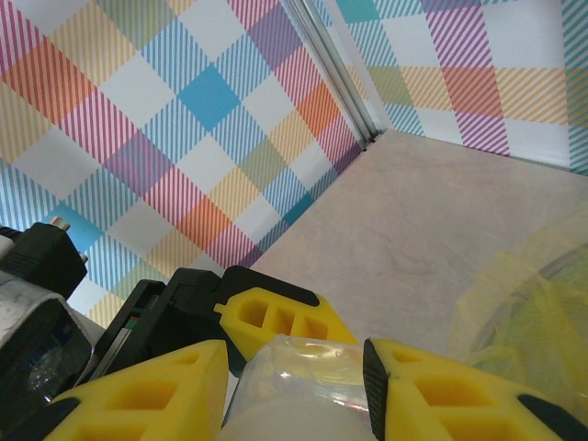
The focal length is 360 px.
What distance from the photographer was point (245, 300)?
13.6 centimetres

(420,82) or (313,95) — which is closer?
(420,82)

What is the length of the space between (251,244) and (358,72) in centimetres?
43.3

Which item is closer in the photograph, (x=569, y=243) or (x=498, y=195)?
(x=569, y=243)

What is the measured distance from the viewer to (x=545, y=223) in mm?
487

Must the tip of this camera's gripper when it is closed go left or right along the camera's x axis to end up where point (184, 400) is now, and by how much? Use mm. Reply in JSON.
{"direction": "left", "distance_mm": 20}

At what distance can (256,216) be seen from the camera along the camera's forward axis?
80.3cm

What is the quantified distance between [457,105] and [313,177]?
0.349m

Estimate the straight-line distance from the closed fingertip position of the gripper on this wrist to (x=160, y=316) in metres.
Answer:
0.063

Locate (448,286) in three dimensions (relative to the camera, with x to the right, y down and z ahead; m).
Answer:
(0.224, 0.091, 0.506)

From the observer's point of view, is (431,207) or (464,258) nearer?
(464,258)

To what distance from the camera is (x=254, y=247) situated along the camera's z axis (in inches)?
32.65

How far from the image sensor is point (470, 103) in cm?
56.9

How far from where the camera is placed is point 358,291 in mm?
581

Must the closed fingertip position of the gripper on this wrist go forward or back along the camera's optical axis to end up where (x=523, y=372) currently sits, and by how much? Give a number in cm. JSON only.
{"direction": "forward", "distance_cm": 10.7}

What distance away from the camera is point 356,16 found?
1.997 ft

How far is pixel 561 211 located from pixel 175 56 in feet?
2.080

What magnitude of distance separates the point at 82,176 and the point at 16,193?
0.312 feet

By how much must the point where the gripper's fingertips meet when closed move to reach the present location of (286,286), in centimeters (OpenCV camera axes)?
(-0.3, -1.0, 5.0)

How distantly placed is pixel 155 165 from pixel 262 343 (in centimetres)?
59.3

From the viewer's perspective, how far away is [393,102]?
2.358 ft

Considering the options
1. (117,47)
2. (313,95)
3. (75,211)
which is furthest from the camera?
(313,95)

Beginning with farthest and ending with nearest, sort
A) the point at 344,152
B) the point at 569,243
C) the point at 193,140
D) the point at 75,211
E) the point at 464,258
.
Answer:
the point at 344,152 > the point at 193,140 > the point at 75,211 > the point at 464,258 > the point at 569,243

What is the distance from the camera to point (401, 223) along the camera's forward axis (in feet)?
2.038

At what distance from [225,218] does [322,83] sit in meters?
0.356

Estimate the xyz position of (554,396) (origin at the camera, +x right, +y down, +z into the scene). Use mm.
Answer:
(174, 115, 235)

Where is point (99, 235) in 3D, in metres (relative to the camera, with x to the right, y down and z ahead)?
(-0.341, 0.025, 0.643)
